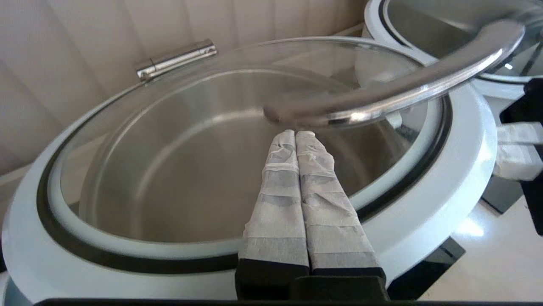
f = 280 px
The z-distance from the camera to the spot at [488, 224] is 36.6cm.
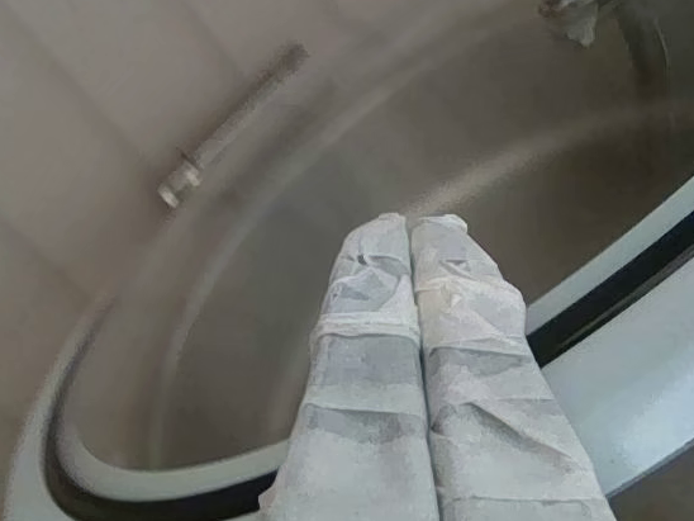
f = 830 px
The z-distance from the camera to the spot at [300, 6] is 49.9cm.
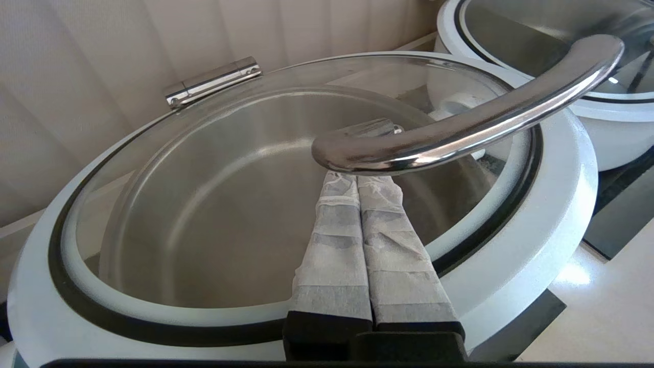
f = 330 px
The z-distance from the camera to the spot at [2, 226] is 39.9cm.
